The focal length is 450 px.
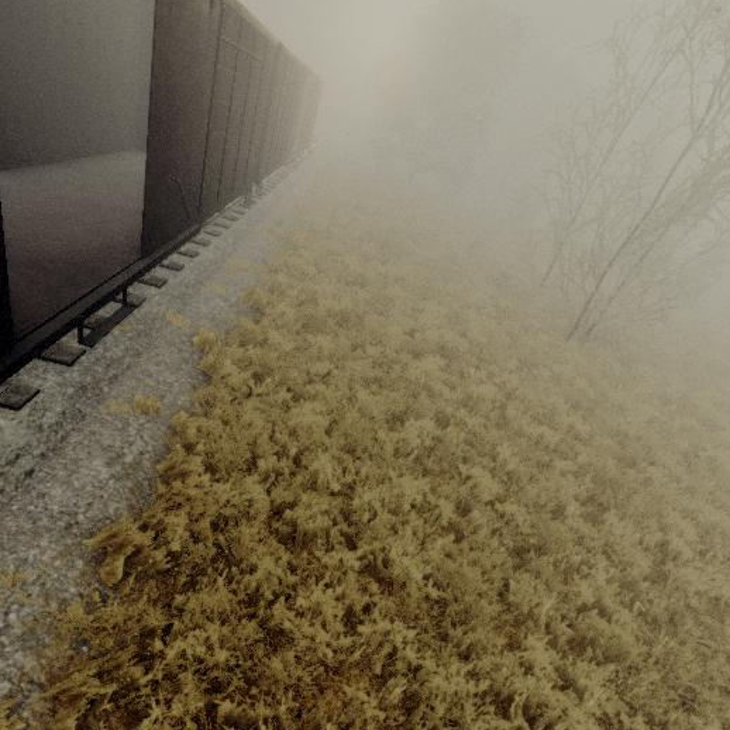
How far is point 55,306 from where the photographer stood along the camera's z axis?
14.9 ft

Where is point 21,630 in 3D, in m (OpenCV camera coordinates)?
(-2.62, 2.03, 3.23)

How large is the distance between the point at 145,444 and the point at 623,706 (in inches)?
231

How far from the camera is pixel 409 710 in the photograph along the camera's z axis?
163 inches

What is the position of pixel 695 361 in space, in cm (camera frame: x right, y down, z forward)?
(1072, -10, 1543)

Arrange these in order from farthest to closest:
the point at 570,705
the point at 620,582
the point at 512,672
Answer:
the point at 620,582 > the point at 512,672 > the point at 570,705

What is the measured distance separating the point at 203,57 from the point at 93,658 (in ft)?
25.1

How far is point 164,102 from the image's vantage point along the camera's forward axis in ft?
18.6

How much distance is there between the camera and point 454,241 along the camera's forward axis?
2309 cm

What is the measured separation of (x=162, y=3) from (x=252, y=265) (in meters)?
6.27

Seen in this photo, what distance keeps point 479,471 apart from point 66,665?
5.25 metres

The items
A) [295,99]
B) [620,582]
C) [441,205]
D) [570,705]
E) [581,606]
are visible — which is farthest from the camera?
[441,205]

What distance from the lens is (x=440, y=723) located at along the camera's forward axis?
3.90 meters

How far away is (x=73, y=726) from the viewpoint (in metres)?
2.94

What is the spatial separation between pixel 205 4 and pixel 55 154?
5.05 metres

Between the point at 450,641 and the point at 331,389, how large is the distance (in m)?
3.91

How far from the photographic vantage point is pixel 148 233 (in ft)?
20.3

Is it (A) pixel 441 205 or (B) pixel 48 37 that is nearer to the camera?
(B) pixel 48 37

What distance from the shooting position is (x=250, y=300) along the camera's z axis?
9.44 m

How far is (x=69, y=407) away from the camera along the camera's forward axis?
17.0 feet

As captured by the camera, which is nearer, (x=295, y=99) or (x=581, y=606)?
(x=581, y=606)

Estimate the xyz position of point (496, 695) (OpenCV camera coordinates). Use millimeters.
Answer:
(1265, 3209, 4382)

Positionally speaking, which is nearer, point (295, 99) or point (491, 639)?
point (491, 639)
